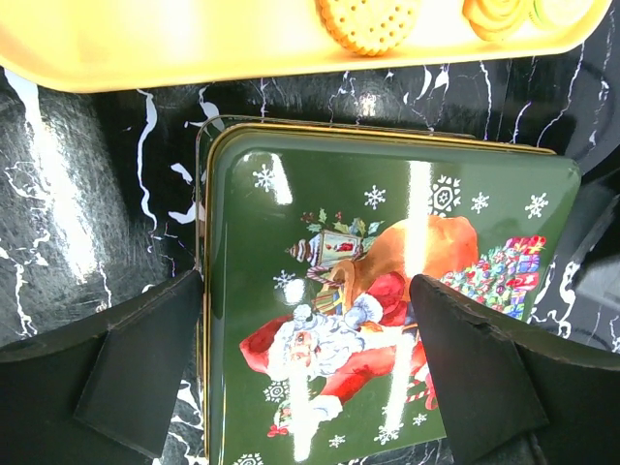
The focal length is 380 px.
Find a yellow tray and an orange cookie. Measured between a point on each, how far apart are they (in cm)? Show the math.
Yellow tray: at (76, 46), depth ~ 14.0 cm
Orange cookie: at (369, 28), depth ~ 16.7 cm
Offset across the image ~ 11.6 cm
Depth offset = 16.7 - 14.0 = 2.7 cm
Straight-line distance = sqrt(offset across the image**2 + depth offset**2) = sqrt(11.6**2 + 2.7**2) = 11.9 cm
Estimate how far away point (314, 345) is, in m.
0.157
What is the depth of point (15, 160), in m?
0.149
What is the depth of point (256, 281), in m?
0.138
